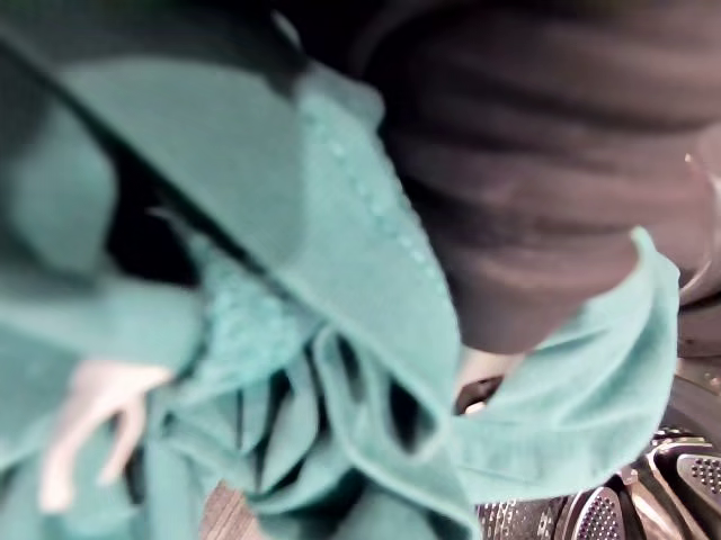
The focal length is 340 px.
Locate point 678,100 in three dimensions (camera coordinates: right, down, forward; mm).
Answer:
(45, -26, 49)

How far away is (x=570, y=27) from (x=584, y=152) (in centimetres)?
1.8

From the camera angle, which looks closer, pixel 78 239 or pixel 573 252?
pixel 78 239

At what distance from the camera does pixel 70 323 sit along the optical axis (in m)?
0.041

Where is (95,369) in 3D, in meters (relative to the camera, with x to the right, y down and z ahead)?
(-0.037, 0.012, 0.047)

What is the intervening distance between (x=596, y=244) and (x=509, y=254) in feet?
0.059

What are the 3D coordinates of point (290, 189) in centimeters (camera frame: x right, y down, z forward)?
(-1.1, -1.2, 4.5)

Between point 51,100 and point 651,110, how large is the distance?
7.6 centimetres

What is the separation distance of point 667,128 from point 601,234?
1.9cm

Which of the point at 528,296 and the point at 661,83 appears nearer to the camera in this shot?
the point at 661,83

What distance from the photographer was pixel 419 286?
5.3 cm

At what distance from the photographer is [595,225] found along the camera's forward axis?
0.206 ft

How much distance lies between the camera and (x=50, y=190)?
0.038 meters

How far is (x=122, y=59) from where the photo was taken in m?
0.038

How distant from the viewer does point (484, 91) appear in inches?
1.97

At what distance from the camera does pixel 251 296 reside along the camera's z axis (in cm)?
4.8

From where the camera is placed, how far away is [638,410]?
0.099m

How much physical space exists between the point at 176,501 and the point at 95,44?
8.0 cm

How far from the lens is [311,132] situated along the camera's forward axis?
0.045m

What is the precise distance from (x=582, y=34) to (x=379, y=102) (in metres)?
0.028

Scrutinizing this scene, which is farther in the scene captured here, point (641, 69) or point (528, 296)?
point (528, 296)
